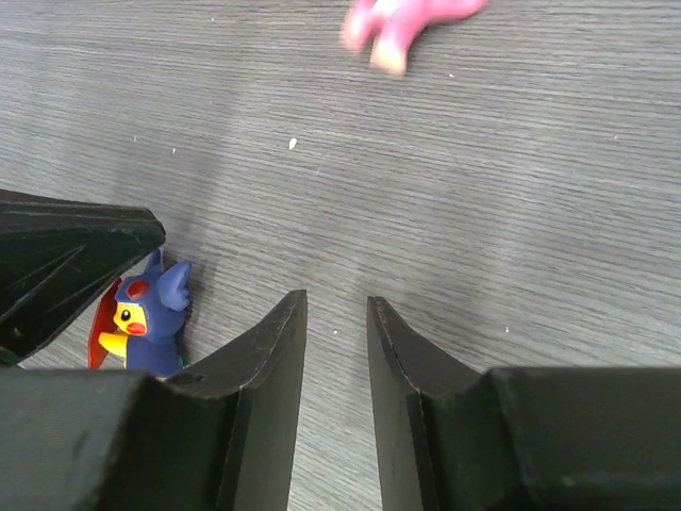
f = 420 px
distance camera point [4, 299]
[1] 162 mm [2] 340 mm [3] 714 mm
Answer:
[1]
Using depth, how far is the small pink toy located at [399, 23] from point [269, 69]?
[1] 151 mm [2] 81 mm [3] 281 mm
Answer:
[2]
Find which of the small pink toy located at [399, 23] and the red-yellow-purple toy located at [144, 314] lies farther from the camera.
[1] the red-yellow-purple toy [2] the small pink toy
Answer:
[1]
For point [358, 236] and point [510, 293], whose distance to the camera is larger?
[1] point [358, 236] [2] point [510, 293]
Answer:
[1]
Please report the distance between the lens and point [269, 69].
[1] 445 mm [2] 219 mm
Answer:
[2]
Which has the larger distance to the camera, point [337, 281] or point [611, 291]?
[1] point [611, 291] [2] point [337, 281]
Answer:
[2]
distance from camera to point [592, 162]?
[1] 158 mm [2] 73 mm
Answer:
[1]
